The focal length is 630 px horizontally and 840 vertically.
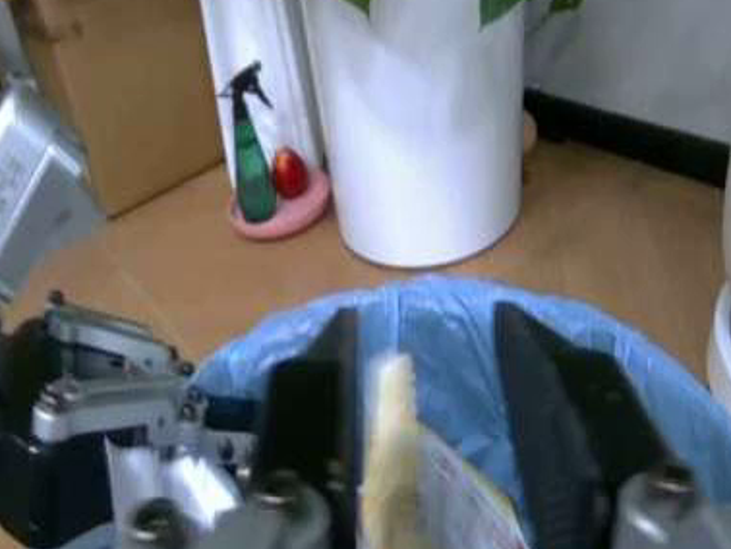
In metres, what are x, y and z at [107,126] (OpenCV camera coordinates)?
(-0.557, -0.238, 1.381)

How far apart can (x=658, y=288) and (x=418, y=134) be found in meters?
0.400

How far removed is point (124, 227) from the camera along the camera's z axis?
1418 millimetres

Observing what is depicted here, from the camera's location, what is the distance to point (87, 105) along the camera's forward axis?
1.351 m

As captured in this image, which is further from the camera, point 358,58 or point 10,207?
point 358,58

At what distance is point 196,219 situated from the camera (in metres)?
1.383

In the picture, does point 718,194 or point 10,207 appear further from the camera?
point 718,194

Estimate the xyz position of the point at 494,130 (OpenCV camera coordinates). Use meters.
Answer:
(0.206, -0.170, 1.019)

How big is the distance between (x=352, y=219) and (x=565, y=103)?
0.512 metres

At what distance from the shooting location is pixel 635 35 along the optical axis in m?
1.171

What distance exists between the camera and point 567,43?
128.0cm

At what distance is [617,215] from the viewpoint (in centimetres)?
110.4

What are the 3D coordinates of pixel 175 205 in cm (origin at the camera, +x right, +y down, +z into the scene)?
(-43.2, -11.5, 144.5)

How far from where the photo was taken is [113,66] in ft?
4.453

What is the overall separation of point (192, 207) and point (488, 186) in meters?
0.694

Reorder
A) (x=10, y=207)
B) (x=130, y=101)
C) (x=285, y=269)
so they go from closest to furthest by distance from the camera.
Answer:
(x=10, y=207) < (x=285, y=269) < (x=130, y=101)

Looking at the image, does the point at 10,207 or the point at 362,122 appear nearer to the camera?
the point at 10,207

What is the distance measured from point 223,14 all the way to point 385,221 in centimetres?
51.4

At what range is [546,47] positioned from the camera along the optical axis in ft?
4.319

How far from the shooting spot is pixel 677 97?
3.760ft

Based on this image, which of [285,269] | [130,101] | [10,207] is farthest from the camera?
[130,101]

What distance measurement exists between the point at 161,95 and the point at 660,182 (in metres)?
1.043

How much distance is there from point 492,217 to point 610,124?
349 millimetres
